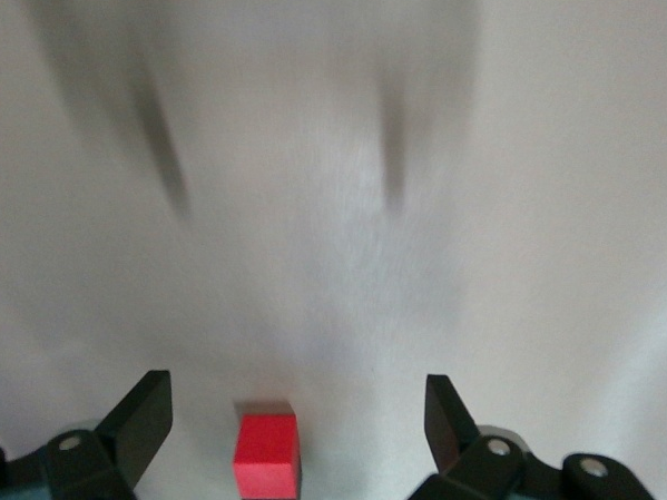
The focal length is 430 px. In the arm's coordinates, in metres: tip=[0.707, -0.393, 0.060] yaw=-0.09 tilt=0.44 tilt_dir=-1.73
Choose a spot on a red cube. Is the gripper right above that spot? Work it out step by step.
Red cube: at (267, 456)
Spot straight below the gripper: (308, 298)
Gap right in the image ~ -0.022 m
Gap up in the image ~ -0.071 m
Image right, in the arm's axes = (cos(yaw), sin(yaw)) = (cos(-0.09), sin(-0.09)) = (0.996, -0.090)
Image up, in the arm's axes = (-sin(yaw), cos(yaw)) = (0.090, 0.996)
Move = gap right * image right + gap up * image up = -0.022 * (0.996, -0.090) + (-0.071) * (0.090, 0.996) = (-0.028, -0.069) m
Target = tip + move = (0.707, -0.393) + (-0.028, -0.069) = (0.679, -0.462) m
Length of the move = sqrt((-0.028)**2 + (-0.069)**2) = 0.074 m
Lined up (within 0.02 m)? 0.074 >= 0.02, so no
